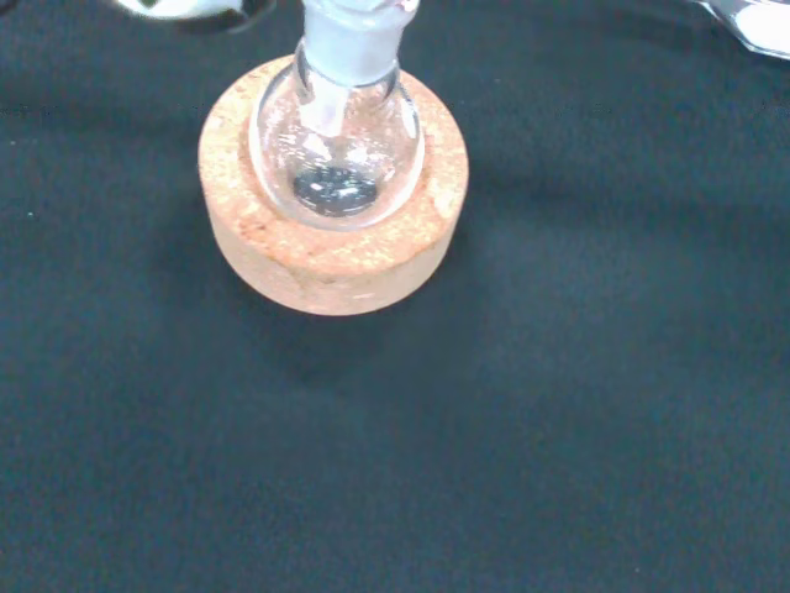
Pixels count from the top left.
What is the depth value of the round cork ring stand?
20.4 centimeters.
